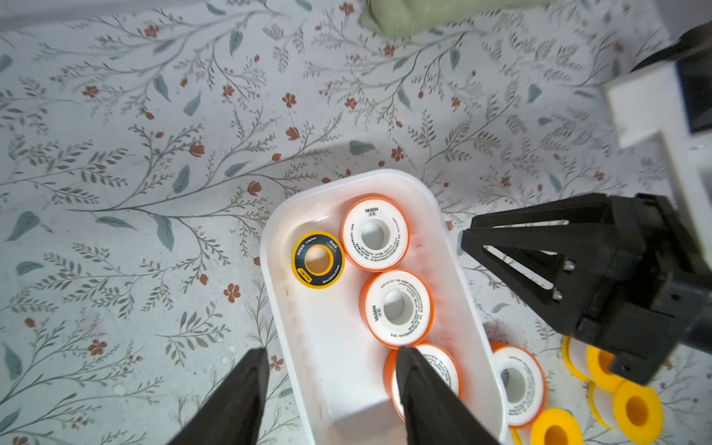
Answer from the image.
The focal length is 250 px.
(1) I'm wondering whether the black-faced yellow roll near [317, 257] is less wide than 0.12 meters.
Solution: Yes
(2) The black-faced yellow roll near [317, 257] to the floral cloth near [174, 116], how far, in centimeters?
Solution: 21.0 centimeters
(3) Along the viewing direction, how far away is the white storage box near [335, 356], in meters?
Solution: 0.248 meters
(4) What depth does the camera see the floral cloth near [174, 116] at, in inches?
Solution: 10.6 inches
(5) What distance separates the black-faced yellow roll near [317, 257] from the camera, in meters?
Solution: 0.258 meters
